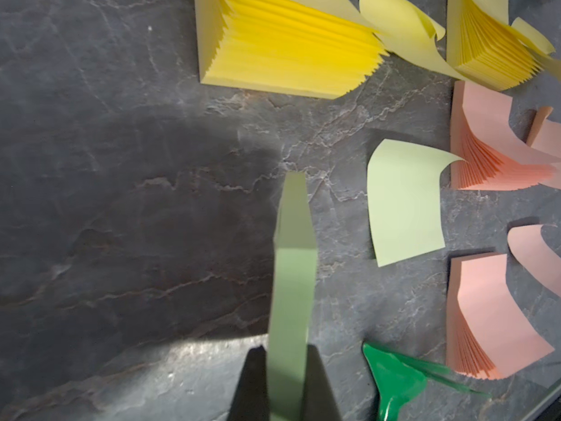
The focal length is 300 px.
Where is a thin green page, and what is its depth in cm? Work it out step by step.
Position in the image: (405, 165)
Endpoints: (395, 261), (417, 144)
Apparent size = √((417 - 395)² + (261 - 144)²) = 119 px
Real size ≈ 7.5 cm
Distance from the camera = focal length · real size / apparent size = 300 · 7.5 / 119 = 18.9 cm
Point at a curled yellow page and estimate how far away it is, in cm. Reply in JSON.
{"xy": [408, 31], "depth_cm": 19.6}
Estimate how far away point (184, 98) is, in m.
0.125
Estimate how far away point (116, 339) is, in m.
0.112
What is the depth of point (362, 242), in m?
0.179
